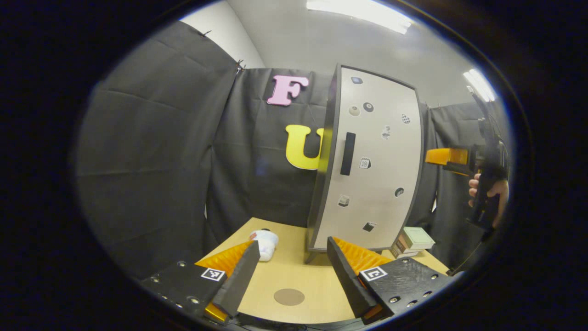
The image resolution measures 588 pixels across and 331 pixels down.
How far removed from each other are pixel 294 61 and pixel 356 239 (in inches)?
116.91

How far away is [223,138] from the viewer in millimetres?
932

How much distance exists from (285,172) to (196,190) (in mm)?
622

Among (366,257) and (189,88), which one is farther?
(189,88)

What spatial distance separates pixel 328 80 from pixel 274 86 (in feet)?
1.447

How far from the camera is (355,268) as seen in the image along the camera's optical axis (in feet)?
0.259

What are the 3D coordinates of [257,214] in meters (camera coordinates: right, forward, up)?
(-0.266, 0.998, -0.384)

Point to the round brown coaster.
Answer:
[289, 296]

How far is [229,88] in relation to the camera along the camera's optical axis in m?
0.929

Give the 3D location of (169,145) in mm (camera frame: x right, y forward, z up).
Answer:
(-678, 581, 140)

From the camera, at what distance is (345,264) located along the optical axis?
0.286 feet

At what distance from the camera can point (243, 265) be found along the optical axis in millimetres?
90

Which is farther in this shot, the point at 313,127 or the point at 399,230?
the point at 313,127

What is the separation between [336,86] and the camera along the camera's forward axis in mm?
438

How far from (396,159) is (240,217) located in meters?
1.044

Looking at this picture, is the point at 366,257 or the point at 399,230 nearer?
the point at 366,257

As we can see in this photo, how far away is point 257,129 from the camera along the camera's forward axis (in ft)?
3.178

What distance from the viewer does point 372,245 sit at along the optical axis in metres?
0.450
